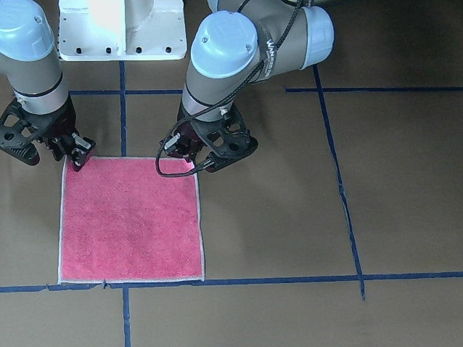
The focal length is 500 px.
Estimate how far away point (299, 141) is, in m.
0.97
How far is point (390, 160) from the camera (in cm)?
96.0
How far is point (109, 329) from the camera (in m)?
0.80
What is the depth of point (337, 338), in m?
0.81
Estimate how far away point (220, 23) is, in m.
0.61
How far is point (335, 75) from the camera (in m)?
1.03
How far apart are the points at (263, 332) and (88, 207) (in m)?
0.36
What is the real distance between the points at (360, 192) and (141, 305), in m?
0.45
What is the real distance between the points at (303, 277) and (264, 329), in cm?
11.5
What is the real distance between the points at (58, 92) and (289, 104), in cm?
49.8
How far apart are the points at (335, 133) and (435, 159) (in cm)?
19.3
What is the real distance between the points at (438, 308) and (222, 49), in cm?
57.8
